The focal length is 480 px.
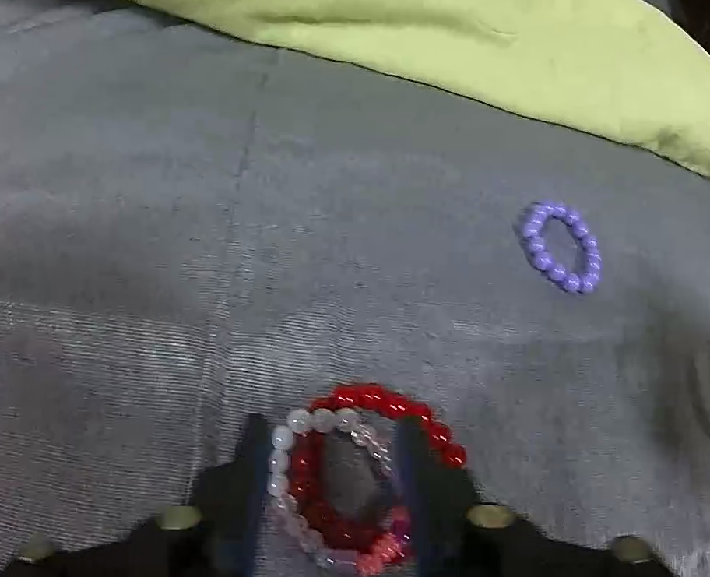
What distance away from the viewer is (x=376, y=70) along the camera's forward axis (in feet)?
0.971

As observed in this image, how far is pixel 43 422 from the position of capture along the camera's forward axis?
128mm

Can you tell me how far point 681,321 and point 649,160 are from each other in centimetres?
18.3

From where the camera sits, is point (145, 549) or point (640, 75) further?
point (640, 75)

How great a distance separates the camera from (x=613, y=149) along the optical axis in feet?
1.105

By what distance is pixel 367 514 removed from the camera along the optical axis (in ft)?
0.468

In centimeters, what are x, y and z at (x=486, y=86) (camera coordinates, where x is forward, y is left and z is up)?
(30.7, -9.3, 14.2)

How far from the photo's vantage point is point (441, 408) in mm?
171

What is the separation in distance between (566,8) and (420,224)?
0.282 m

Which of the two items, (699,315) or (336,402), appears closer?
(336,402)

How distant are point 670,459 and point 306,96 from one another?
27.4cm

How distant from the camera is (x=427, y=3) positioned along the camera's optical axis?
0.274 metres

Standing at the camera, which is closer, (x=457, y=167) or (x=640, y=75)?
(x=457, y=167)

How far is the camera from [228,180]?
206 mm

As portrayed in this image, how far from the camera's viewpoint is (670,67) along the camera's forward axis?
0.330 metres

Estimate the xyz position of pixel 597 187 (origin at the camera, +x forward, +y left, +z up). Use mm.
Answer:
(294, -167, 70)

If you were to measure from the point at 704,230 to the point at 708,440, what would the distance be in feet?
0.682
